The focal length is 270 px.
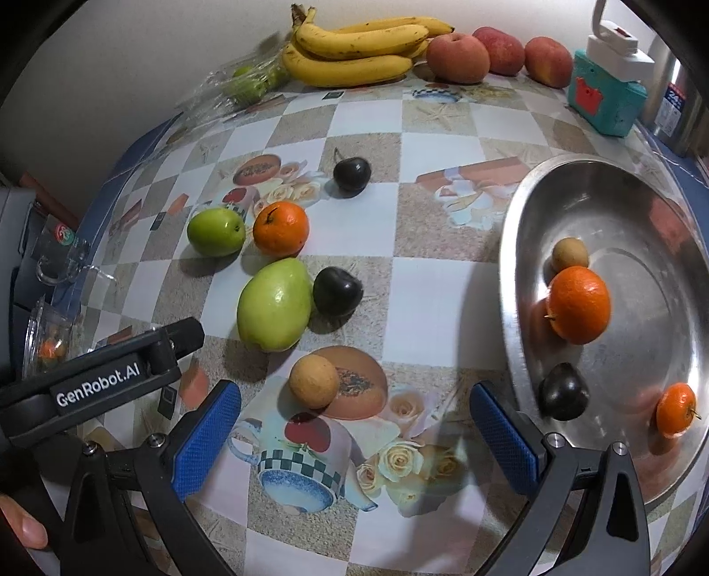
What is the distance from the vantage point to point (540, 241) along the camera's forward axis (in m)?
0.134

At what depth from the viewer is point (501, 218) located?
152 millimetres

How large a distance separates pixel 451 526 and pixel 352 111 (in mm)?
334

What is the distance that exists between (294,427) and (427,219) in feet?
0.487

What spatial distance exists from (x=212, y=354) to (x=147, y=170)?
363mm

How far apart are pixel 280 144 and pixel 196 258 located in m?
0.135

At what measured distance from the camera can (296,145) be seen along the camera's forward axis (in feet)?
0.717

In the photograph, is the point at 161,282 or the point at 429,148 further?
the point at 161,282

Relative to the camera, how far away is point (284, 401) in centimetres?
14.5

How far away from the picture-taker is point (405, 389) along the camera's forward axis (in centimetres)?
13.4

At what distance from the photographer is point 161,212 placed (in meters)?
0.246

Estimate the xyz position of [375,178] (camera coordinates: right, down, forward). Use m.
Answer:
(0.016, -0.092, 0.184)

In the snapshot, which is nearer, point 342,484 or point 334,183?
point 342,484

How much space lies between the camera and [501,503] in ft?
0.323

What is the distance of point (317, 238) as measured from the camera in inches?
6.96

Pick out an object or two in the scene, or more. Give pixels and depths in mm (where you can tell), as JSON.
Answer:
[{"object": "green fruit", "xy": [216, 231], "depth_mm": 165}, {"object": "checked tablecloth", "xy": [434, 301], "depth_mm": 145}, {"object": "little tangerine", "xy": [676, 410]}, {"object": "steel bowl", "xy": [523, 222], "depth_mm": 118}, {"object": "small tan fruit", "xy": [313, 381], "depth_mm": 122}, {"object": "teal box", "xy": [605, 100]}]

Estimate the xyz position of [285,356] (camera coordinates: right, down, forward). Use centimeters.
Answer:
(-4.0, 3.0, 15.4)

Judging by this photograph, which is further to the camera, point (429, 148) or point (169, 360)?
point (429, 148)
